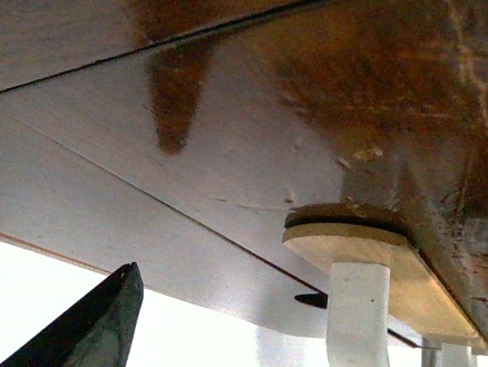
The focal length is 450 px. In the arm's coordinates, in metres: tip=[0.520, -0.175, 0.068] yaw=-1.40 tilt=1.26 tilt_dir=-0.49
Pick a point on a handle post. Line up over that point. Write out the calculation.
Handle post: pixel (359, 330)
Spot straight below the gripper: (311, 268)
Error right in the image ≈ 0.010 m
Error up in the image ≈ -0.013 m
Image right, in the arm's axes = (cos(yaw), sin(yaw)) = (cos(-1.40), sin(-1.40)) = (0.170, -0.985)
Image up, in the arm's axes = (-sin(yaw), cos(yaw)) = (0.985, 0.170)
Move = error right × image right + error up × image up = 0.010 × (0.170, -0.985) + (-0.013) × (0.985, 0.170) = (-0.011, -0.012) m
Goal = tip + move = (0.520, -0.175) + (-0.011, -0.012) = (0.509, -0.187) m
Length of the move = √((-0.011)² + (-0.012)²) = 0.016 m
Lined up already (within 0.02 m)? 0.016 < 0.02, so yes
